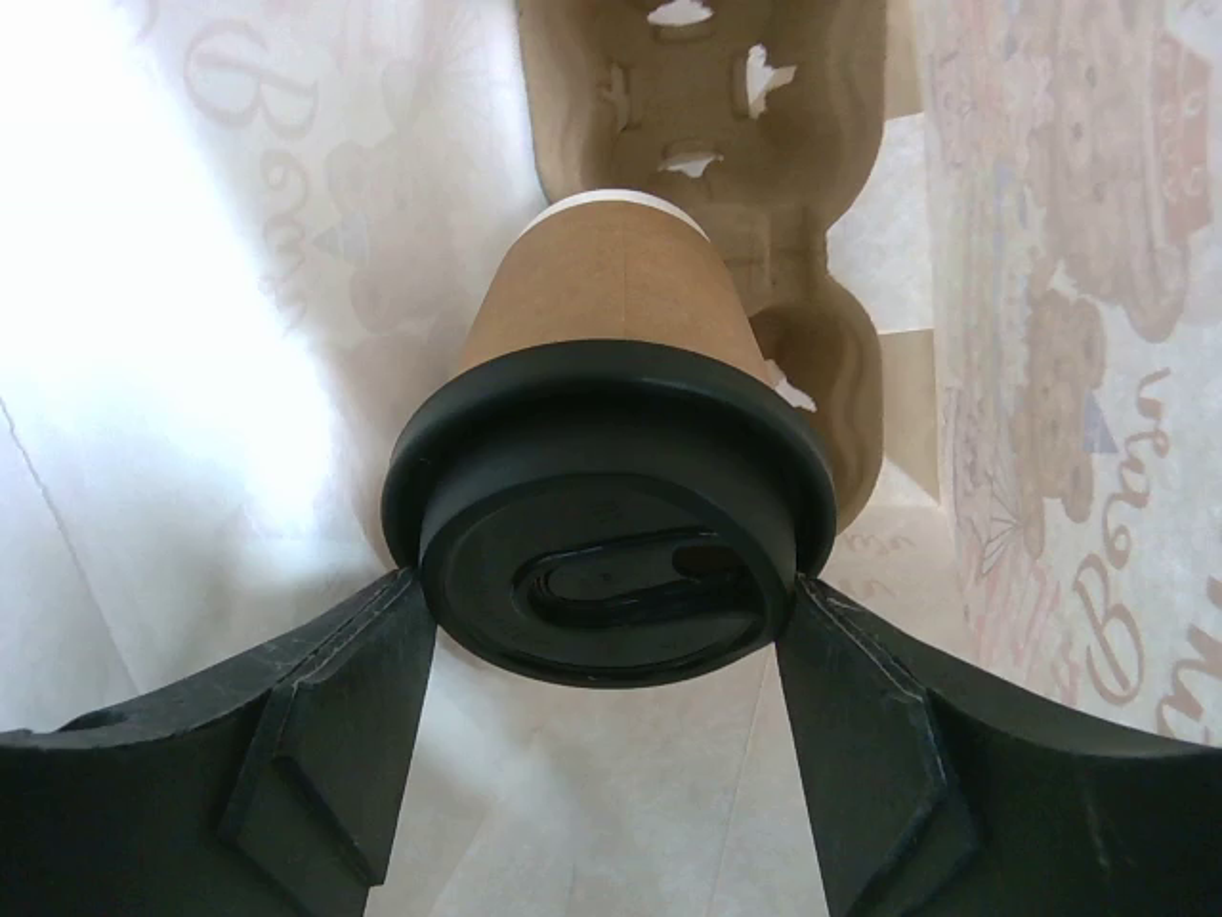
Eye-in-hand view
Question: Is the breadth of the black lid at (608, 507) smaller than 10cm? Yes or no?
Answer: Yes.

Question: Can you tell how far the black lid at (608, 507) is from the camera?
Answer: 5.0in.

